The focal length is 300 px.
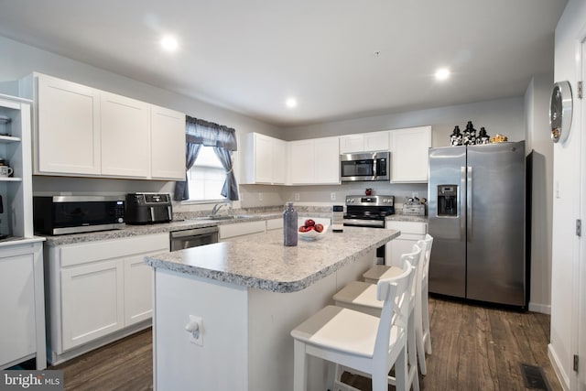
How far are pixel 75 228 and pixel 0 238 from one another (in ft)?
1.40

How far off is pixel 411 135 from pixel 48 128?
13.2 ft

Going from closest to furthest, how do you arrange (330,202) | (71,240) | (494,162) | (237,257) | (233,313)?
1. (233,313)
2. (237,257)
3. (71,240)
4. (494,162)
5. (330,202)

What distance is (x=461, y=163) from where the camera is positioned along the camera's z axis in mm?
3432

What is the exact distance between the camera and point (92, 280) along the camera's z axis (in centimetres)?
232

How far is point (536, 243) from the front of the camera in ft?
10.3

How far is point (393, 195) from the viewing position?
4609 millimetres

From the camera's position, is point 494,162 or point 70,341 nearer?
point 70,341

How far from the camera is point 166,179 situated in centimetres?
323

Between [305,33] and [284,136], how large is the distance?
341 centimetres

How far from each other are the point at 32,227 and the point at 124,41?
1.58 metres

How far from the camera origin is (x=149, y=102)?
11.0 ft

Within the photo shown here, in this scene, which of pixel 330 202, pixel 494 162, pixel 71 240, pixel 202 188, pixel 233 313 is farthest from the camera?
pixel 330 202

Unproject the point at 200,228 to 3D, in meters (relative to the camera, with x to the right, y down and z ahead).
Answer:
(-0.98, 0.35, 3.13)

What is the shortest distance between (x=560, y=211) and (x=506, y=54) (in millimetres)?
1503

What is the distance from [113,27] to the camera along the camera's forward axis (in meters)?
2.19

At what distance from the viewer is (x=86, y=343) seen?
2312mm

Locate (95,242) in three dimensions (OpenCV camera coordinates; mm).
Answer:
(-1551, 367, 2330)

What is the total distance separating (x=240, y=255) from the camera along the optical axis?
1530 millimetres

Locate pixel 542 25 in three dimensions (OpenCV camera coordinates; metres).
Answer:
(1.83, -1.25, 2.17)

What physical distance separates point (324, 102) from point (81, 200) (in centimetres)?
297

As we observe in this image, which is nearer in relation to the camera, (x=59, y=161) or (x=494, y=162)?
(x=59, y=161)
